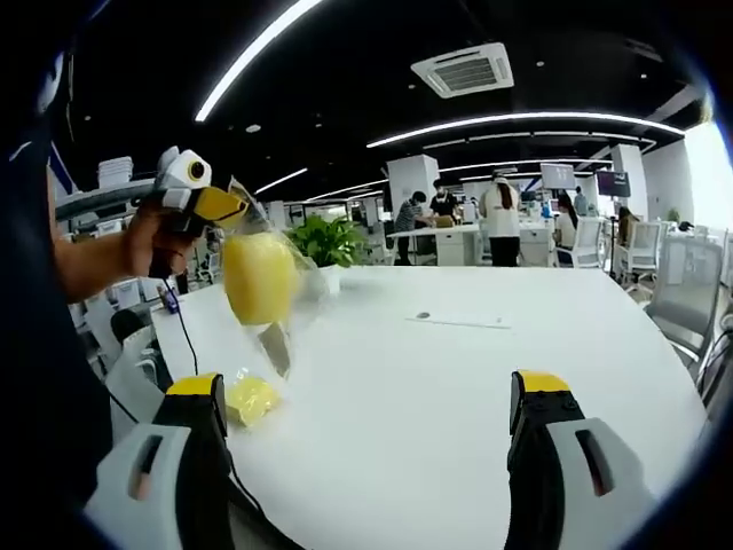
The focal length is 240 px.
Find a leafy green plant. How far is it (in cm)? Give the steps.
Pixel: (332, 243)
Edges: (324, 220), (324, 266)
Size in the image = 266 - 220 = 46 px
True size ≈ 17.2 cm
Depth = focal length * true size / size in the image = 240 * 17.2 / 46 = 89.7 cm
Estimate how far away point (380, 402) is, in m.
0.35
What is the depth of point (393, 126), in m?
3.58
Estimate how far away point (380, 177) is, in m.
5.55
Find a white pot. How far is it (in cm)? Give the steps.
Pixel: (332, 274)
Edges: (330, 266), (330, 295)
Size in the image = 295 - 266 = 29 px
True size ≈ 11.8 cm
Depth = focal length * true size / size in the image = 240 * 11.8 / 29 = 97.7 cm
